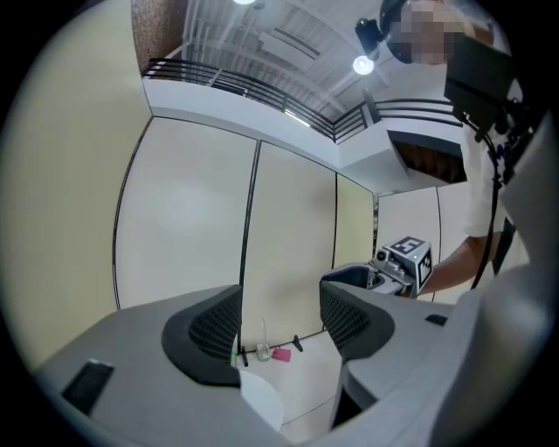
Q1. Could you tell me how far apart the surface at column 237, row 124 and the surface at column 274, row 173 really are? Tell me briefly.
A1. That's roughly 1148 millimeters.

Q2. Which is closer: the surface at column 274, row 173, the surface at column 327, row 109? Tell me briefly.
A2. The surface at column 274, row 173 is in front.

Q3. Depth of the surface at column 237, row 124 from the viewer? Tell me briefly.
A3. I'd say 1466 millimeters.

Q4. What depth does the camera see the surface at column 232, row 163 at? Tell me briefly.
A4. About 856 millimeters.

